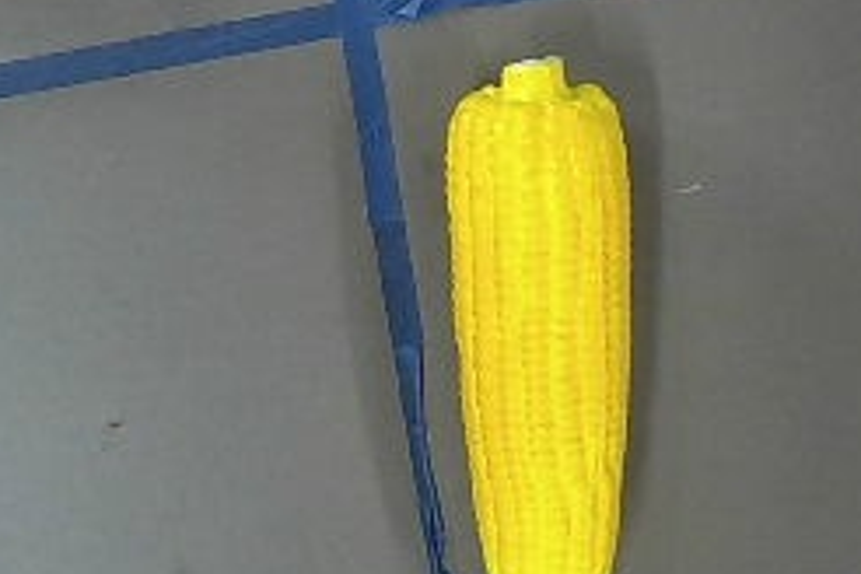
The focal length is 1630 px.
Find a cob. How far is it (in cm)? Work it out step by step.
Pixel: (537, 141)
Edge pixels: (463, 372), (628, 372)
Apparent size = 628 - 463 = 165 px
True size ≈ 4.7 cm
Distance from the camera = focal length · true size / apparent size = 1630 · 4.7 / 165 = 46.4 cm
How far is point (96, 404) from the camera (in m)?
0.497
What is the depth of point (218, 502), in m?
0.505
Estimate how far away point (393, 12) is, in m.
0.475
